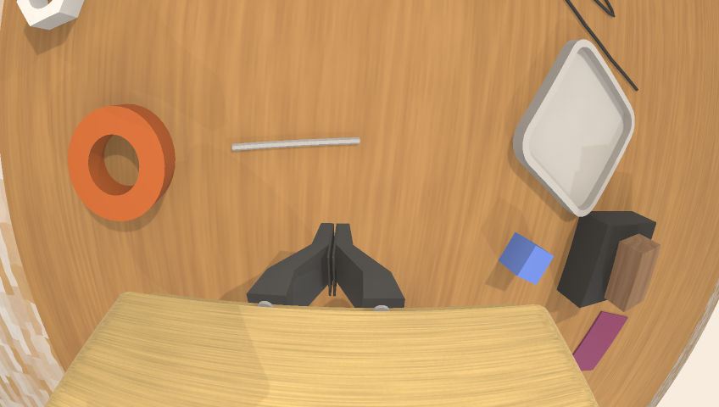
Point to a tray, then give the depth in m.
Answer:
(576, 128), 0.216 m

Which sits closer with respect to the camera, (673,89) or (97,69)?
(97,69)

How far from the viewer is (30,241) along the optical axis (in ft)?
0.504

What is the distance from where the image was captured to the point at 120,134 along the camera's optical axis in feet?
0.453

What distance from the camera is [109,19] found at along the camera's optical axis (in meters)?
0.132

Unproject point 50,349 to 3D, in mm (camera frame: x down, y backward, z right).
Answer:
(514, -769, -1087)

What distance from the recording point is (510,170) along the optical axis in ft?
0.710

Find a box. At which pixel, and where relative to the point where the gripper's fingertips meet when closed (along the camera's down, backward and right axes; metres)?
(598, 253), offset (0.022, -0.074, 0.201)

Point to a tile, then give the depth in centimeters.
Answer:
(598, 339), 32.3 centimeters

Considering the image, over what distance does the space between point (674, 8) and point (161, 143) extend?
0.475m

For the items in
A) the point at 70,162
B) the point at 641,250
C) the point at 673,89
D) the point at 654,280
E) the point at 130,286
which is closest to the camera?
the point at 70,162

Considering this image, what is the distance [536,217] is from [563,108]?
84mm

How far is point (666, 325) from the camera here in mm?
403

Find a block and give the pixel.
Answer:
(632, 271)

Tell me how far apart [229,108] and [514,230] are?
0.206m

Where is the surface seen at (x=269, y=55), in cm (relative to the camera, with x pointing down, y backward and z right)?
(-7.7, -16.2, -4.7)

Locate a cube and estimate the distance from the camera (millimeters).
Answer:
(526, 259), 214 millimeters

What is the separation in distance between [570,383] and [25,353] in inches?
61.20

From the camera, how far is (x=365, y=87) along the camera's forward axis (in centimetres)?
17.8

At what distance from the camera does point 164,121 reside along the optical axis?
0.159 meters

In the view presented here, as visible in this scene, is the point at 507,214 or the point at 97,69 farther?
the point at 507,214

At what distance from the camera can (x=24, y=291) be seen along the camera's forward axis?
692 millimetres
